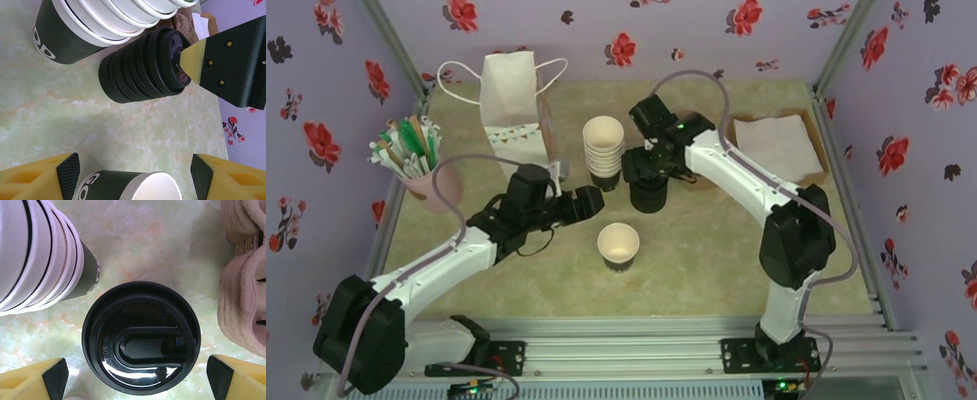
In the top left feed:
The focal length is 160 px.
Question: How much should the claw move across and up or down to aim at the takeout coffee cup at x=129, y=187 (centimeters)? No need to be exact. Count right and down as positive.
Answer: [-1, 7]

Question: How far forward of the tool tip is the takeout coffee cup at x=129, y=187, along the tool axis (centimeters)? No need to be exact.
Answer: 2

